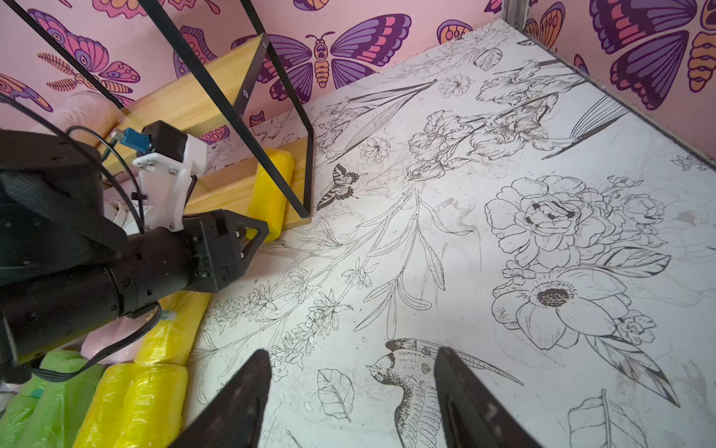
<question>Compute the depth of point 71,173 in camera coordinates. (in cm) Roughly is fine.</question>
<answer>Roughly 14 centimetres.</answer>
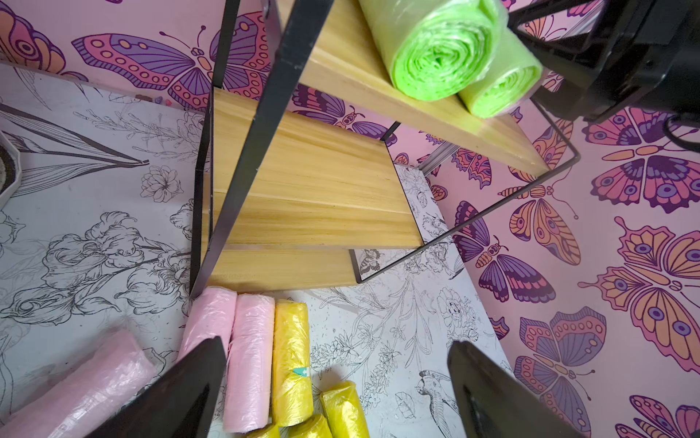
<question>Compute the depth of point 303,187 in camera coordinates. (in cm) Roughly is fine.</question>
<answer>Roughly 30 centimetres.</answer>
